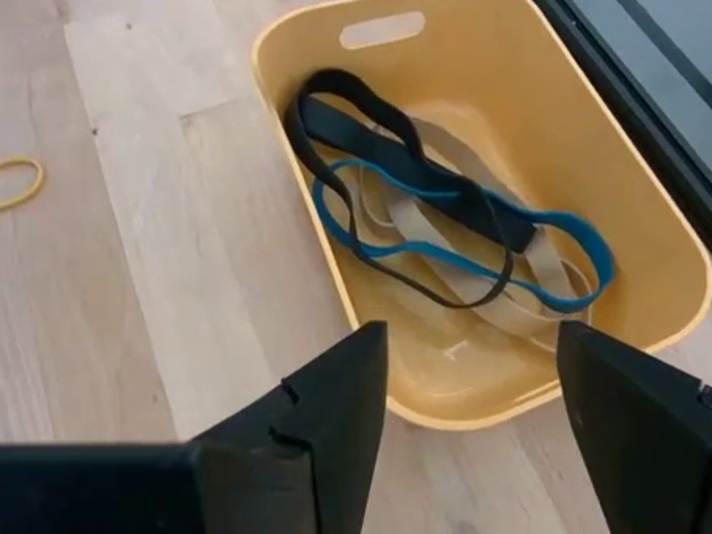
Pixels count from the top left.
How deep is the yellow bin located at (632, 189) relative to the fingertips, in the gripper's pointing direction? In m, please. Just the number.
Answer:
0.127
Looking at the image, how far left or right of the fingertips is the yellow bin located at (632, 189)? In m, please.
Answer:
right 0.083
